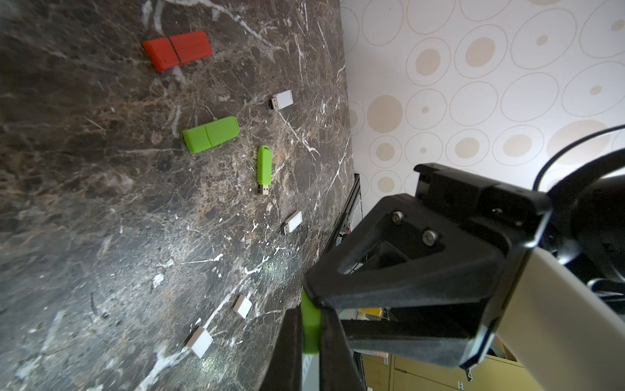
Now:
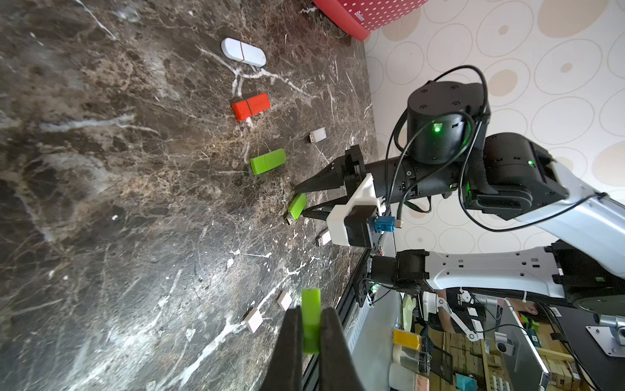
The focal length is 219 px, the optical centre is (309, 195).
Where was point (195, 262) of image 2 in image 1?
[92, 293]
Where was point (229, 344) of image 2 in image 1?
[164, 382]
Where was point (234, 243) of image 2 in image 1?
[162, 252]
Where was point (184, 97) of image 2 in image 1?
[33, 15]
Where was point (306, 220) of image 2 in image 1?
[268, 206]
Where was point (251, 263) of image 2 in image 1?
[192, 273]
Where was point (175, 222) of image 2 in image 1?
[39, 240]
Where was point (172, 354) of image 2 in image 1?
out of view
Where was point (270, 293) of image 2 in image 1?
[224, 302]
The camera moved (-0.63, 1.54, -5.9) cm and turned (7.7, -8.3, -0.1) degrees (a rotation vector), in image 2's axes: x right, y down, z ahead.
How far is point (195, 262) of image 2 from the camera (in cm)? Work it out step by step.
Match in image 1: (92, 293)
Lens distortion: small
Corrected for the turn = (92, 293) rotated by (-7.7, 8.3, 0.1) degrees = (136, 315)
Disparity in x = 136 − 195 = -59 px
Pixels from centre = 136 − 309 = -173 px
Depth = (focal length × move right − pixels from centre × move ahead) ÷ disparity = (219 × (-0.63) − (-173) × (-5.9)) ÷ (-59) = (-137.97 − 1020.7) ÷ (-59) = -1158.67 ÷ (-59) = 19.6 cm
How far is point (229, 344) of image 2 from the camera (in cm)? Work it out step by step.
Match in image 1: (164, 382)
Lens distortion: small, but non-square pixels can throw off triangulation
Depth ≈ 22.2 cm
